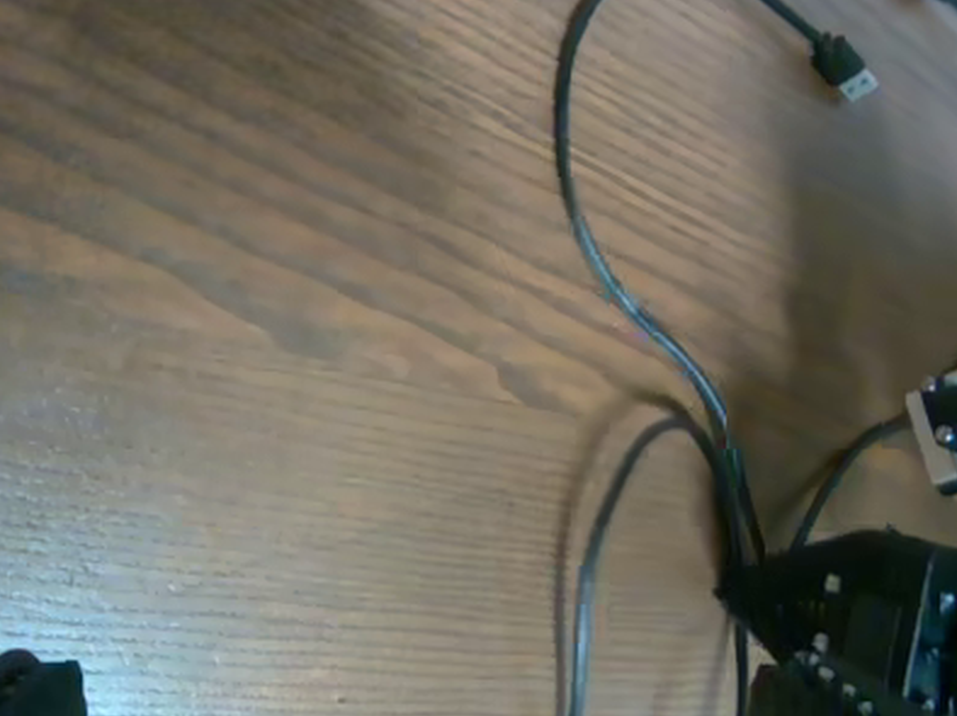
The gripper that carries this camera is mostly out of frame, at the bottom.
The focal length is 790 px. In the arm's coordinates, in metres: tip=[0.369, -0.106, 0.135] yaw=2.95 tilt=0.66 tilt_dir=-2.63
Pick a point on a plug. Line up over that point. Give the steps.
Plug: at (844, 71)
Going straight down, the gripper lands at: (153, 517)
Error right in the picture ≈ 0.288 m
Error up in the picture ≈ 0.174 m
Picture right, in the arm's axes = (cos(yaw), sin(yaw)) = (cos(2.95), sin(2.95)) = (-0.982, 0.190)
Picture up, in the arm's axes = (-sin(yaw), cos(yaw)) = (-0.190, -0.982)
Move = error right * picture right + error up * picture up = 0.288 * (-0.982, 0.190) + 0.174 * (-0.190, -0.982) = (-0.316, -0.116) m
Target = tip + move = (0.369, -0.106) + (-0.316, -0.116) = (0.053, -0.222) m
Distance to move = sqrt((-0.316)^2 + (-0.116)^2) = 0.337 m
Lined up before moving (within 0.02 m)? 0.337 >= 0.02, so no
